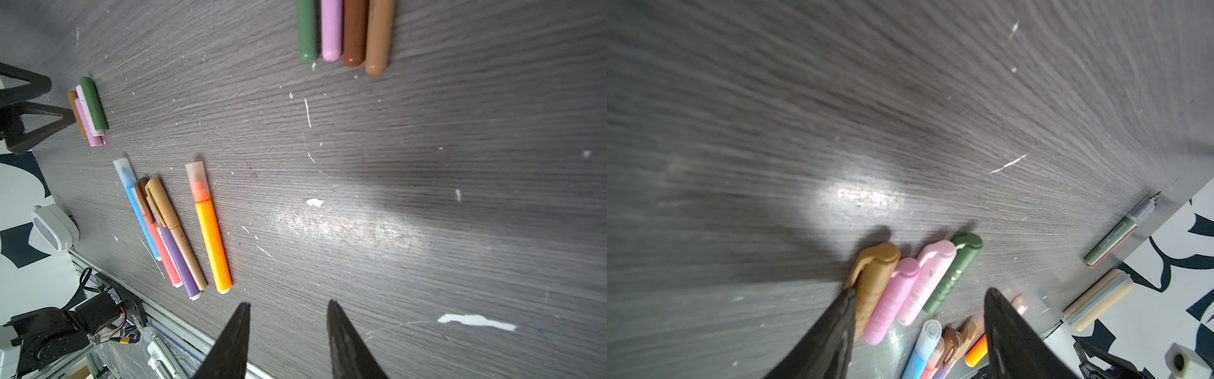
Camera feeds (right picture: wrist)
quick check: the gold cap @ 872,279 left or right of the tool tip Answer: Hmm, left.
